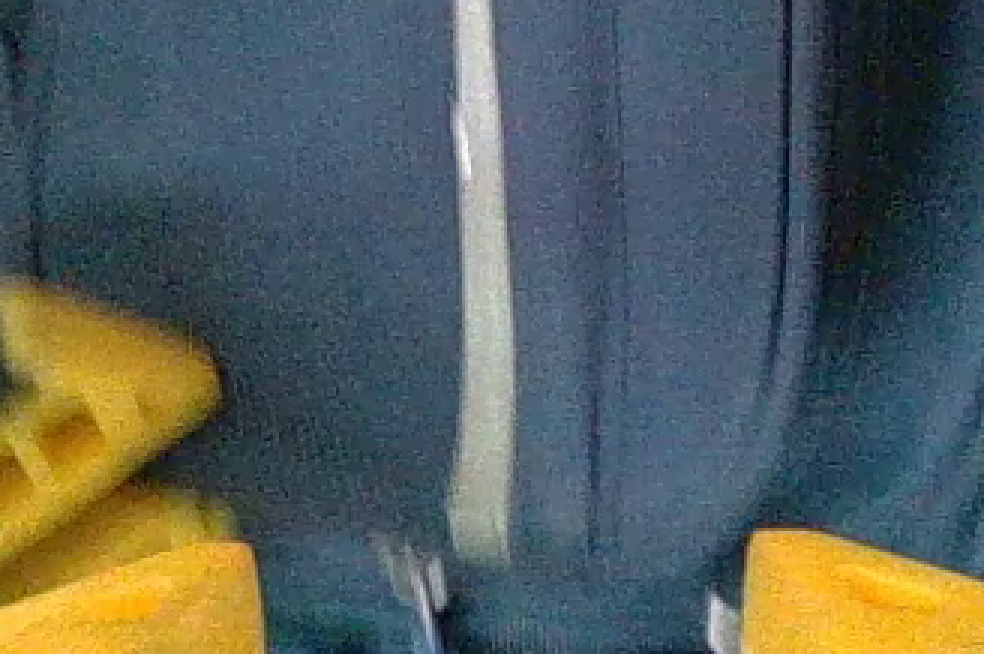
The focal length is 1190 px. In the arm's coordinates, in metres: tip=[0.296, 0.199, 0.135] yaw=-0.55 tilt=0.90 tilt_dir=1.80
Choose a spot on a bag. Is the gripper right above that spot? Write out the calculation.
Bag: at (553, 178)
Spot straight below the gripper: (885, 486)
Error right in the image ≈ -0.035 m
Error up in the image ≈ 0.041 m
Image right, in the arm's axes = (cos(yaw), sin(yaw)) = (cos(-0.55), sin(-0.55)) = (0.853, -0.523)
Image up, in the arm's axes = (-sin(yaw), cos(yaw)) = (0.523, 0.853)
Move = error right × image right + error up × image up = -0.035 × (0.853, -0.523) + 0.041 × (0.523, 0.853) = (-0.008, 0.053) m
Target = tip + move = (0.296, 0.199) + (-0.008, 0.053) = (0.288, 0.252) m
Distance to move = √((-0.008)² + 0.053²) = 0.054 m
Lined up (within 0.02 m)? 0.054 ≥ 0.02, so no
